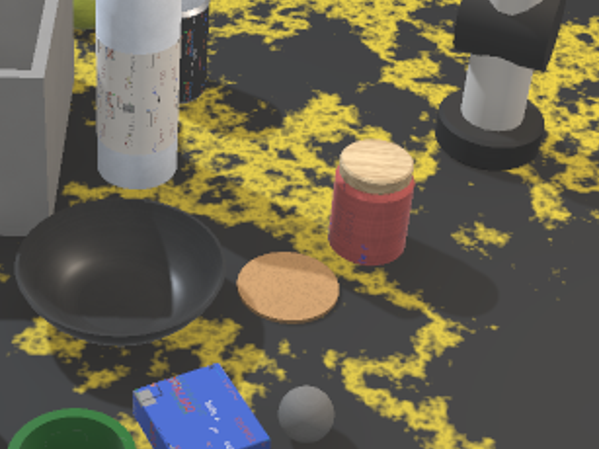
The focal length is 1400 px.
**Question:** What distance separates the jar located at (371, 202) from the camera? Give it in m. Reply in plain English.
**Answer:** 1.20 meters or so.

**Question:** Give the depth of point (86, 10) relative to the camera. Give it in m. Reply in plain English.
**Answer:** I'd estimate 1.48 meters.

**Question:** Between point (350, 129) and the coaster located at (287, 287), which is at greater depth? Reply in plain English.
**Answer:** Point (350, 129) lies farther out.

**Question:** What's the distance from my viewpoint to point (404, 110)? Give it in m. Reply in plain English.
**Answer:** It's roughly 1.44 meters from the lens.

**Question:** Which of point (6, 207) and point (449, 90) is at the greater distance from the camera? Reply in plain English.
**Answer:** Probably point (449, 90).

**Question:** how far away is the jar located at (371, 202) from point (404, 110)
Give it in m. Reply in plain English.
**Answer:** 0.27 meters

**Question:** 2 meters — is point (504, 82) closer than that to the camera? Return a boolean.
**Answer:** true

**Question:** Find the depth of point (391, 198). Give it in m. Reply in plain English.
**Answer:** The depth is 1.20 meters.

